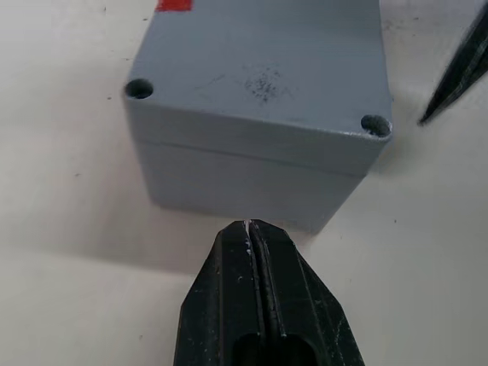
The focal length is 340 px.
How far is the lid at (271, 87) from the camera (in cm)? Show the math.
Actual size ≈ 6.9 cm
Endpoints: (127, 87), (386, 87)
Size in pixels = 386 − 127 = 259 px
Depth = focal length × actual size ÷ size in pixels = 340 × 6.9 ÷ 259 = 9.1 cm
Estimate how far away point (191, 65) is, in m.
0.091
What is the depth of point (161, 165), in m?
0.105
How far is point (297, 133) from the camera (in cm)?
8.5
